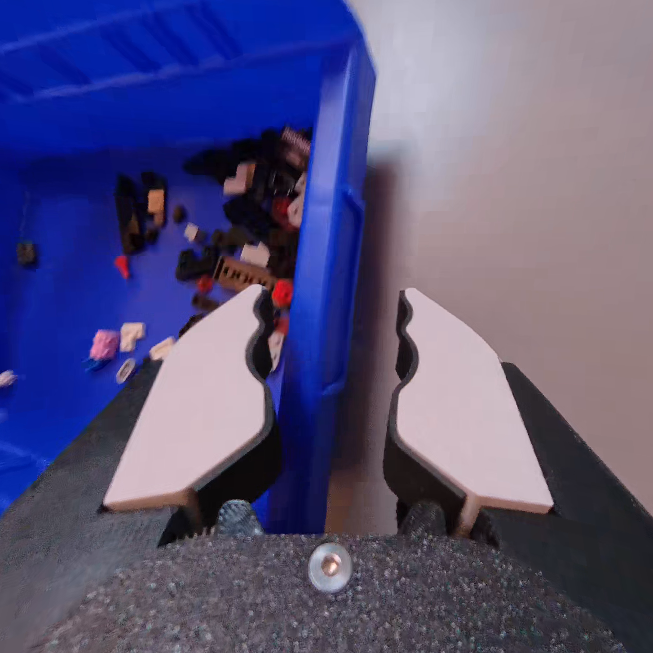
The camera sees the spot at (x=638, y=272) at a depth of 136 mm.
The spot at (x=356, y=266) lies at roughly 151 mm from the camera.
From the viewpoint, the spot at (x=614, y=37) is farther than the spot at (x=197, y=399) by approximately 63 mm.
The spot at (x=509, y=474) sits 65 mm from the camera.
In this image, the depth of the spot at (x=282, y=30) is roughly 135 mm.
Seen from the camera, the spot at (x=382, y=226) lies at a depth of 178 mm.
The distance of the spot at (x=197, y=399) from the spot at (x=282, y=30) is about 139 mm.
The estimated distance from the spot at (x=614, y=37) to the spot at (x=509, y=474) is 187 mm.
